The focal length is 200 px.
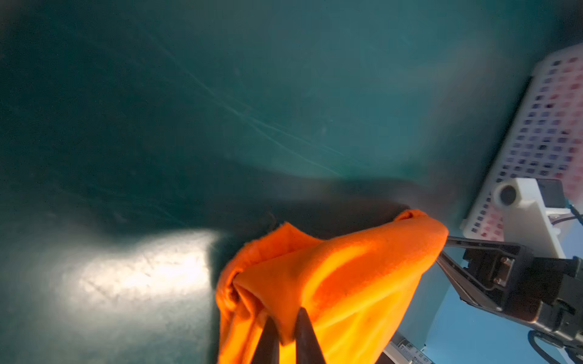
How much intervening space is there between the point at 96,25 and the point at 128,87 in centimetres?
1.7

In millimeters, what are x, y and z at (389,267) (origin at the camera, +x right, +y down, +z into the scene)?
(68, 48, 137)

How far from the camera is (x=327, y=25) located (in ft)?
0.349

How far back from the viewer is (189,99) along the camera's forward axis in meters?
0.085

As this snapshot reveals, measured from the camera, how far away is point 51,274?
0.079 meters

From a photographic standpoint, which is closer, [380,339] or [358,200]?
[358,200]

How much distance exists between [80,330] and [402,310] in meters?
0.257

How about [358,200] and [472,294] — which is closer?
[358,200]

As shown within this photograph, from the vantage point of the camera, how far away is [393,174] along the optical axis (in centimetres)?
18.9

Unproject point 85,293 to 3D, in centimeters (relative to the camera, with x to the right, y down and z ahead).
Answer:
(-8.8, 4.1, 8.7)

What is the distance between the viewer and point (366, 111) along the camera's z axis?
14.2 cm

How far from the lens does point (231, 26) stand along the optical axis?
84 mm

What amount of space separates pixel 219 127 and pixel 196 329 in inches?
4.54

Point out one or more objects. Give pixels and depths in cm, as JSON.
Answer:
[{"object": "orange t-shirt", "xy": [331, 284], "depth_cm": 11.6}]

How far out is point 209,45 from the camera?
0.270ft

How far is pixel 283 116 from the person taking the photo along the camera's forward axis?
4.33 inches

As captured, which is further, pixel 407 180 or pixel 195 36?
pixel 407 180

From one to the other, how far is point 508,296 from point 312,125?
235 mm
